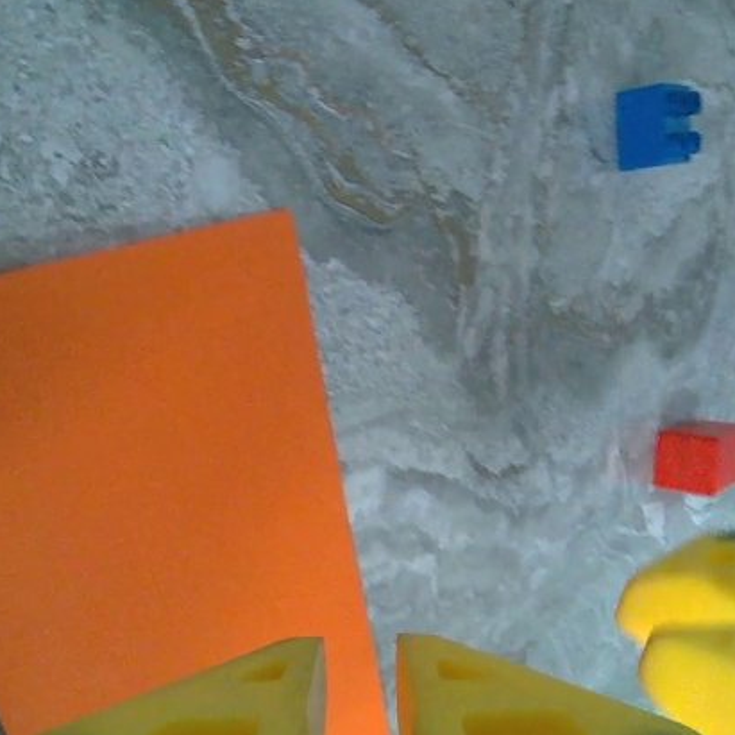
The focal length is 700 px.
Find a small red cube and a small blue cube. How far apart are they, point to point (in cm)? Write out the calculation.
Small red cube: at (703, 458), depth ≈ 34.3 cm
Small blue cube: at (657, 126), depth ≈ 28.2 cm
Gap across the image ≈ 14.8 cm
Depth gap = 34.3 − 28.2 = 6.1 cm
Total distance = √(gap across the image² + depth gap²) = √(14.8² + 6.1²) = 16.0 cm
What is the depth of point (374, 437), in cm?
20.3
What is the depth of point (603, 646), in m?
0.339
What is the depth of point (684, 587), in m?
0.181
